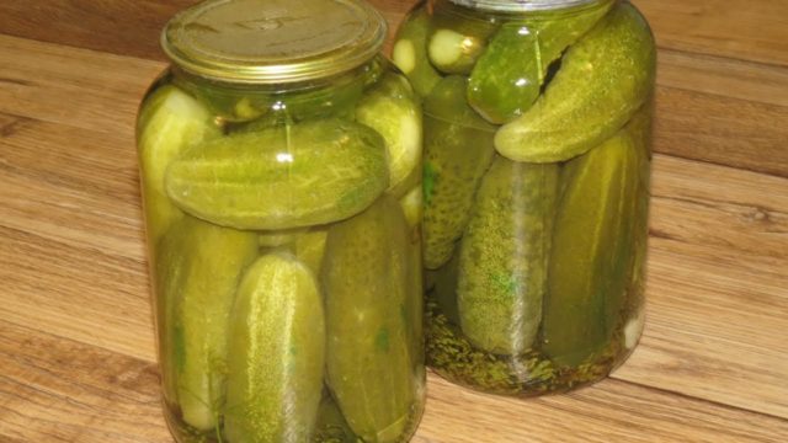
The width of the large cucumber seen at 592,251 is 0.04 metres.
The z-distance from the camera to the large cucumber seen at 592,251 is 0.95 metres.
The overall length of the large cucumber seen at 592,251 works out to 0.11 metres.
